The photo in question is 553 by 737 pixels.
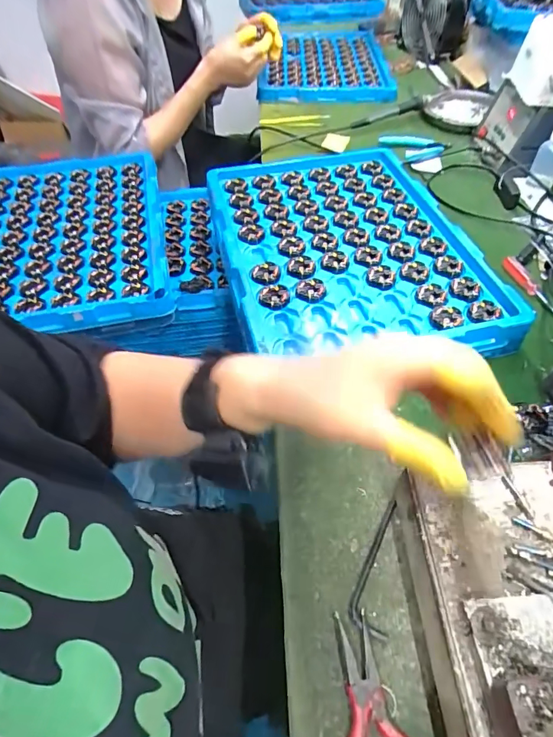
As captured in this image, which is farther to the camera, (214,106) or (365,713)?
(214,106)

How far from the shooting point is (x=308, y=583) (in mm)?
301

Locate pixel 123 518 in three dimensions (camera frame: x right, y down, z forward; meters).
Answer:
(-0.104, 0.102, 0.290)

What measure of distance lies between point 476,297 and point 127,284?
39.6 cm

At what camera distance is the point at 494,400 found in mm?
229

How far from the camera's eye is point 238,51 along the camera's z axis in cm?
79.1

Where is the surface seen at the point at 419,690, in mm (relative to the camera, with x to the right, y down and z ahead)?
(87, 196, 259)

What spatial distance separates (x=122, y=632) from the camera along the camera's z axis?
22.4 centimetres

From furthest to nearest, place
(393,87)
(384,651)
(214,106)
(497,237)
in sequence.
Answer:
(214,106), (393,87), (497,237), (384,651)

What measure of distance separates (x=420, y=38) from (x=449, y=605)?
1.242 meters

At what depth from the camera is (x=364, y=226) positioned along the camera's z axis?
1.708ft

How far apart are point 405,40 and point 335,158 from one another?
2.616 ft

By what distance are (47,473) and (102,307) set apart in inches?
11.19

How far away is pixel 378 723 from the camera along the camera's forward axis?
241mm

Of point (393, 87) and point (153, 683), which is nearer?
point (153, 683)

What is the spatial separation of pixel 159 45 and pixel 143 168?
0.312m

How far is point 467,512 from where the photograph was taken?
0.913 feet

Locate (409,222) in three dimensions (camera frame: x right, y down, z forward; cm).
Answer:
(16.2, -17.8, 52.2)

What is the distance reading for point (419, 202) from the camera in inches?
21.91

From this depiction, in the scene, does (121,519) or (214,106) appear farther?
(214,106)

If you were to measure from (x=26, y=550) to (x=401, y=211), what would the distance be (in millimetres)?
523

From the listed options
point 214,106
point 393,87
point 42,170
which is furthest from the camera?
point 214,106

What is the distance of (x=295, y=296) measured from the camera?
0.444 metres
